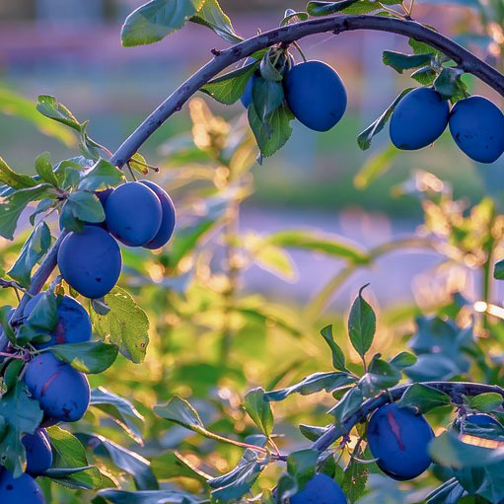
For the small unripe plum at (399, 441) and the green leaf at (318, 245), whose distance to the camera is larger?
the green leaf

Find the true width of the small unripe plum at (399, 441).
34 mm

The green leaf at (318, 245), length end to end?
103 mm

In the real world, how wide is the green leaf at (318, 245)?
17 mm

